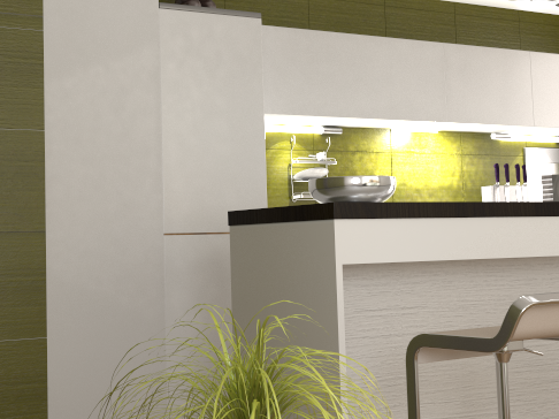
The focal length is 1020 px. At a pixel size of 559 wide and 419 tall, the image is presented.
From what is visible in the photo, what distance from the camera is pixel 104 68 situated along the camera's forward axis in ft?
14.0

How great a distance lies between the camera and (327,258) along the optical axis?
3.26 m

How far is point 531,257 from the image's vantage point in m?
3.98

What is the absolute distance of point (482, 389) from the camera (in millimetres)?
3804

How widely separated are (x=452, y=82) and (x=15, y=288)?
268 centimetres

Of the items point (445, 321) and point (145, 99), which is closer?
point (445, 321)

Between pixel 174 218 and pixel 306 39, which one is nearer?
pixel 174 218

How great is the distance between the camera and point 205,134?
14.9ft

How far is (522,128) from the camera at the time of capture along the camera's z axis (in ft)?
19.4

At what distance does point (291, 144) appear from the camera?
210 inches

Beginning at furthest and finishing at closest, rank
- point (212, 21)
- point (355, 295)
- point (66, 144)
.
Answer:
point (212, 21) → point (66, 144) → point (355, 295)

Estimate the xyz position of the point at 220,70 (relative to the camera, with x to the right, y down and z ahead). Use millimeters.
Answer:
(-269, -628, 4590)

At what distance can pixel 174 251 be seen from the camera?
4422 millimetres

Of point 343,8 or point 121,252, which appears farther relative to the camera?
point 343,8

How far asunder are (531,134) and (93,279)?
125 inches

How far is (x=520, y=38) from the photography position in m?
6.30

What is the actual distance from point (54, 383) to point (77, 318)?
0.90 feet

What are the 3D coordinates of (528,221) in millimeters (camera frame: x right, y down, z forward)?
(879, 40, 3687)

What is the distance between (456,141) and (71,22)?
262 centimetres

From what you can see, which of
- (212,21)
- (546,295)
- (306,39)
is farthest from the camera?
(306,39)

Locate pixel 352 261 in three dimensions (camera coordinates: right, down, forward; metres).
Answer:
(0.23, 0.16, 3.26)

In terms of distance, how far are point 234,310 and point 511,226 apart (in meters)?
1.03

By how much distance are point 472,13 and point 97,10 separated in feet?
8.76
